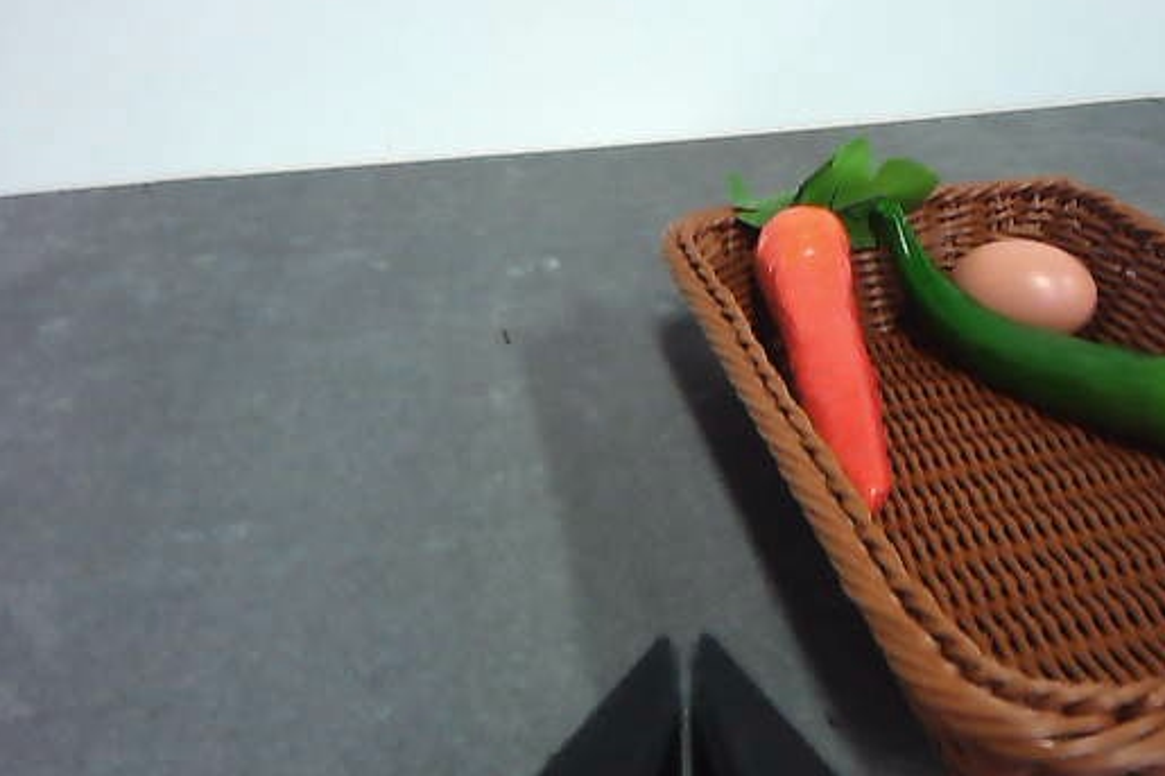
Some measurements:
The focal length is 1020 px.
Q: Starting from the centre of the picture, which direction leads away from the basket at (x=1109, y=621), right or left?
A: left
Q: If the basket at (x=1109, y=621) were dragged vertically to the bottom of the photo, would the bottom-right quarter contain it?
A: yes
